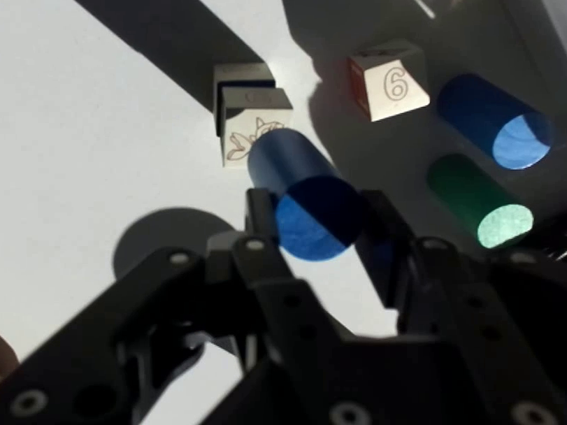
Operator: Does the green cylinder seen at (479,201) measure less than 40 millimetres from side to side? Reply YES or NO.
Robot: YES
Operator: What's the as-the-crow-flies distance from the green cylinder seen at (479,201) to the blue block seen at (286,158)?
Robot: approx. 141 millimetres
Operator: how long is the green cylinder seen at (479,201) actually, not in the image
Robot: approx. 63 millimetres
